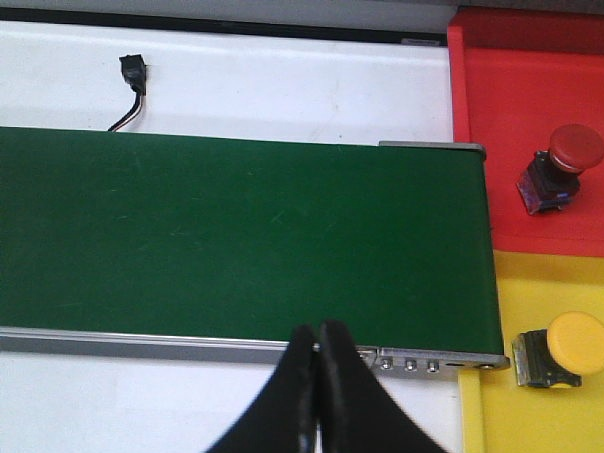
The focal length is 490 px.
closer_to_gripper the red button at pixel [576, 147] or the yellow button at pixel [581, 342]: the yellow button
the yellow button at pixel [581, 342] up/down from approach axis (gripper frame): down by 9.5 cm
